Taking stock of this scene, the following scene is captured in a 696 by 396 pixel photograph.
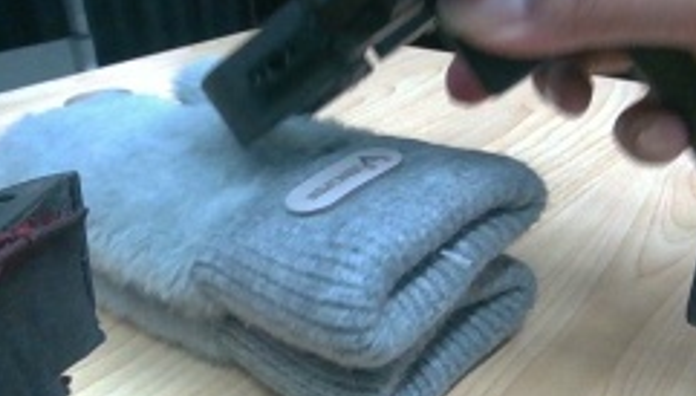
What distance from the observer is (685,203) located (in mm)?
283

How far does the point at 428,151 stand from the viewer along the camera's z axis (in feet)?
0.585

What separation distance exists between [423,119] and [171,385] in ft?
0.822

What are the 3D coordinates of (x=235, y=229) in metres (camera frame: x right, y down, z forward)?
(-0.031, 0.009, 0.170)

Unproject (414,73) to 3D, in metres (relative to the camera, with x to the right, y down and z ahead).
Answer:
(0.052, -0.098, 0.491)

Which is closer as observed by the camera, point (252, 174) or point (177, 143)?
point (252, 174)

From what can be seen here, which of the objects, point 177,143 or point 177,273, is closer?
point 177,273

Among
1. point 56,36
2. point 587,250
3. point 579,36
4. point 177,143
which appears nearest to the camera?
point 579,36

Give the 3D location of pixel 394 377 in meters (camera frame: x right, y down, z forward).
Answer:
(0.012, 0.046, 0.164)

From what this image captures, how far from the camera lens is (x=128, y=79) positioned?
1.674 ft

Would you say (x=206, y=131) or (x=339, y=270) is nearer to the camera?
(x=339, y=270)

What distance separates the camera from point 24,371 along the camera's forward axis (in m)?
0.073

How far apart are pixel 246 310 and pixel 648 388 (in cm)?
11.8

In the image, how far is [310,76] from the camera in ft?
0.548

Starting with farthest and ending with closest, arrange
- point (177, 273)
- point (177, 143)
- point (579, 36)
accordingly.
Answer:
point (177, 143) → point (177, 273) → point (579, 36)

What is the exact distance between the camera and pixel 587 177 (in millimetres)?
309

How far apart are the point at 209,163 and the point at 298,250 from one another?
0.202 ft

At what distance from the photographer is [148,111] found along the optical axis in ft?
0.782

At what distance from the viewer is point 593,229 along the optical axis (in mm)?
266

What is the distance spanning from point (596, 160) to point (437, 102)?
12.8 cm

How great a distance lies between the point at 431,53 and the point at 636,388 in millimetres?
404

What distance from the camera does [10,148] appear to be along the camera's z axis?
0.785ft

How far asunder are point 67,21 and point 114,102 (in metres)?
1.624
